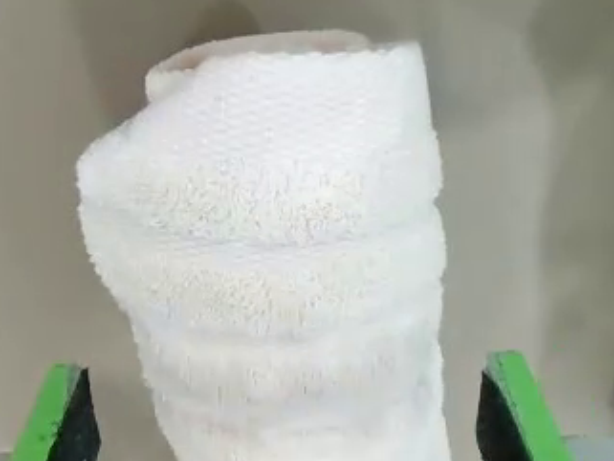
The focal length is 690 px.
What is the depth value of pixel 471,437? Around 0.261 m.
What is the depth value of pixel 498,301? Around 0.240 m.
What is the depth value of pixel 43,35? Around 0.156 m.
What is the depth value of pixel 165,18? Around 0.166 m.
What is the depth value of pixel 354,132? Around 0.123 m.
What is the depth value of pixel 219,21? Around 0.171 m.
